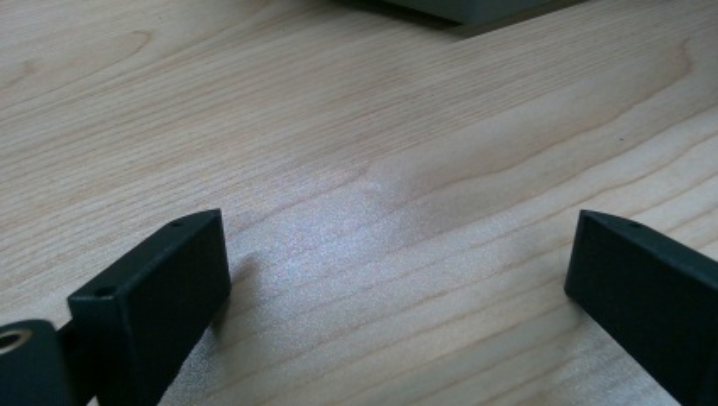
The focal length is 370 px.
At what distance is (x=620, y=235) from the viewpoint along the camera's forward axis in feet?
0.253

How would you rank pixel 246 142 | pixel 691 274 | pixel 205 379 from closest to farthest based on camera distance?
pixel 691 274, pixel 205 379, pixel 246 142

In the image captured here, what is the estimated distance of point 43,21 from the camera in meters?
0.187

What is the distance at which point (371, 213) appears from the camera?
0.438 feet

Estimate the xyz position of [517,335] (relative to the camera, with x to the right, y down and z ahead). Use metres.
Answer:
(0.049, 0.041, 0.114)

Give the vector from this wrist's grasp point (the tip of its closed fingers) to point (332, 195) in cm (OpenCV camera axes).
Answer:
(-1.9, -1.0, 2.4)

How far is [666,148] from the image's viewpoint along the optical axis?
0.472ft

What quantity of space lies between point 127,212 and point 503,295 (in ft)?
0.449

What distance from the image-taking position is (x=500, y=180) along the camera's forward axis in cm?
13.9

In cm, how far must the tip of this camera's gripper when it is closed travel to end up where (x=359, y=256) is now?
1.9

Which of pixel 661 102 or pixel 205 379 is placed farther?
pixel 661 102

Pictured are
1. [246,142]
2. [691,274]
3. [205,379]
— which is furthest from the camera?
[246,142]

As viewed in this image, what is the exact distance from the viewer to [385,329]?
11.5cm

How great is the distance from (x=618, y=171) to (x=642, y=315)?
0.279 ft

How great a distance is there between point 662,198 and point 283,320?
14.2cm

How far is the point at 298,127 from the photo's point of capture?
15.2cm

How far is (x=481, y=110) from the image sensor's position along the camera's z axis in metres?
0.155

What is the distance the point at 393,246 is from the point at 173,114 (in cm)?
11.0

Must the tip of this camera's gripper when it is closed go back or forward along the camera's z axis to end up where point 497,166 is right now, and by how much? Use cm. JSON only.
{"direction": "forward", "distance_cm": 2.8}

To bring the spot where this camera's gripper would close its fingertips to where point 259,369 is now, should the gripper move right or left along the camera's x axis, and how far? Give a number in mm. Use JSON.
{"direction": "left", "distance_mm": 40}

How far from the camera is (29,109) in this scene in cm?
16.0

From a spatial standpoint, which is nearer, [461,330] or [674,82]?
[461,330]

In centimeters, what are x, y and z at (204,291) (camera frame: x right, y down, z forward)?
(-3.5, 2.0, 8.3)

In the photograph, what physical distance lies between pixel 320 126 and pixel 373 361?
0.092 m

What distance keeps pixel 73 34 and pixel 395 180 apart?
178 mm

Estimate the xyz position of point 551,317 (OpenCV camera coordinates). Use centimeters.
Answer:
(6.1, 3.6, 11.6)
